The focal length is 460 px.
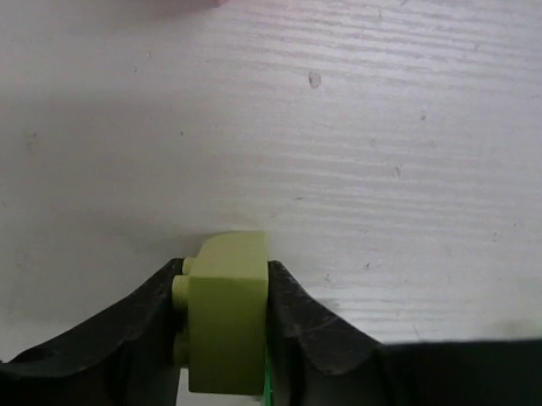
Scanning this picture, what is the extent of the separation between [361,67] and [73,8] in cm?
8.8

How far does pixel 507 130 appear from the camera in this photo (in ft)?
0.515

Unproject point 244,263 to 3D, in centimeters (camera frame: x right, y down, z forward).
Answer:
(-0.7, 1.6, 12.2)

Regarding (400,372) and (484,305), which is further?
(484,305)

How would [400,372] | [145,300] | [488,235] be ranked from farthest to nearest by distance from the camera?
[488,235]
[145,300]
[400,372]

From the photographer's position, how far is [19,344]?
149mm

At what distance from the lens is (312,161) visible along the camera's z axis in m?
0.150

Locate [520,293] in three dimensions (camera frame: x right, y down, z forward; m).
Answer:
(0.091, 0.033, 0.171)

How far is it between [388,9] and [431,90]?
29 mm

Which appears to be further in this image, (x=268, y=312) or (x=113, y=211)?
(x=113, y=211)

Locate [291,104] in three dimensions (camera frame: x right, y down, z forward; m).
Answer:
(0.006, -0.031, 0.145)

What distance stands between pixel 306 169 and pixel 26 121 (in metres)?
0.088

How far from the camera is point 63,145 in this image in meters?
0.138

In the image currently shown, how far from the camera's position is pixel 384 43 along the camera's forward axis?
145mm

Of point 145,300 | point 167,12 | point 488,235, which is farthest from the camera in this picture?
point 488,235

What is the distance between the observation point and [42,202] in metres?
0.141

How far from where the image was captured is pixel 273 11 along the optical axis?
0.139 meters

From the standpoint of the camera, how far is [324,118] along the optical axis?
148 mm

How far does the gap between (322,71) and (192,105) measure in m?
0.042

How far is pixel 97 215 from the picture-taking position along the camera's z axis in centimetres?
14.4

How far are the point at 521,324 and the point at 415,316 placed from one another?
1.66 inches

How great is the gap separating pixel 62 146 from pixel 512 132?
0.146 m

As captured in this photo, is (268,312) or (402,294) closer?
(268,312)
